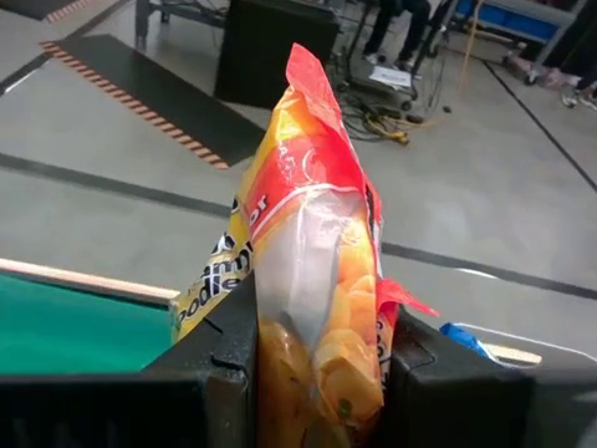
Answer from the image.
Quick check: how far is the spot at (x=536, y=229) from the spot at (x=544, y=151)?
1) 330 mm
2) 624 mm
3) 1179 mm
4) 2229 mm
3
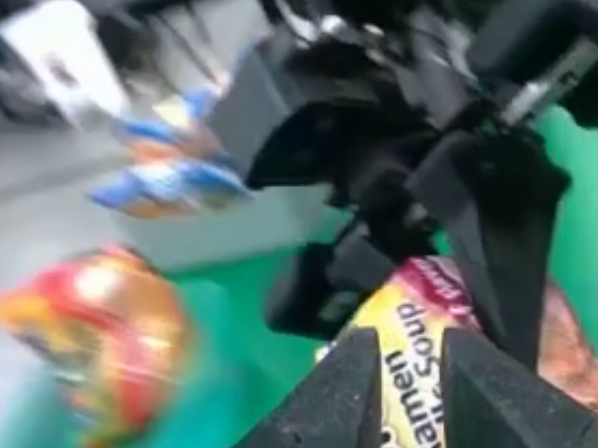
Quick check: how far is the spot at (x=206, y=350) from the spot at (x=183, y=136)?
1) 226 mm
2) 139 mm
1
